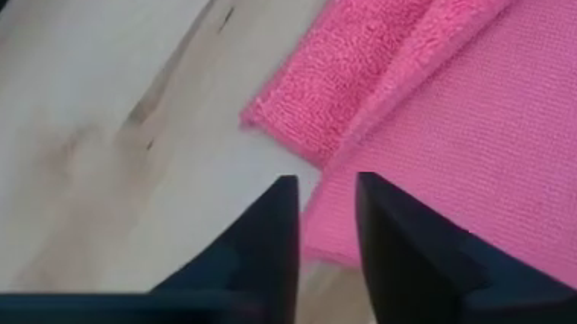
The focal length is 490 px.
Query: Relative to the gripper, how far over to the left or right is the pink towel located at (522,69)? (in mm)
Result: Approximately 84 millimetres right.
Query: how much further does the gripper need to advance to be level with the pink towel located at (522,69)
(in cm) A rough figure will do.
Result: Still 9 centimetres.
